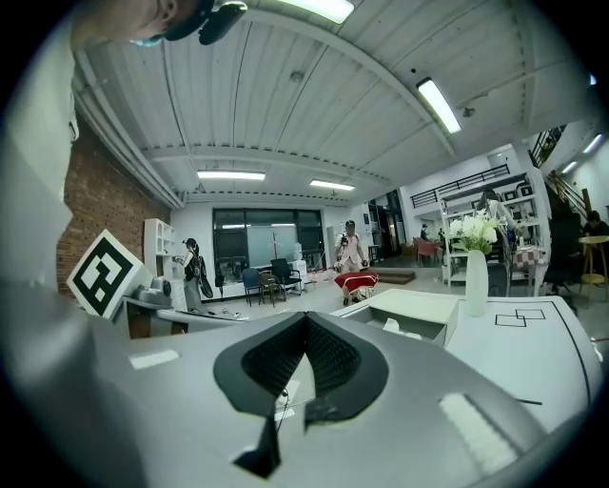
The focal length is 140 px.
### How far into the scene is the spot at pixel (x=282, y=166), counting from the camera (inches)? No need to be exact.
It's 104 inches away.

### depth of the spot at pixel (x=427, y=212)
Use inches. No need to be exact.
About 155 inches.

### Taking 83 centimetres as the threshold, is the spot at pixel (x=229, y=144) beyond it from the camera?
Yes.

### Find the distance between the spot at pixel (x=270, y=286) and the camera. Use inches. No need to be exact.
About 116 inches from the camera.

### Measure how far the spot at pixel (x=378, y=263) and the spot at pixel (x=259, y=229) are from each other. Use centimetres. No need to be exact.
Around 403 centimetres.

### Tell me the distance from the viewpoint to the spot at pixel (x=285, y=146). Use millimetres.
Roughly 2065 millimetres.

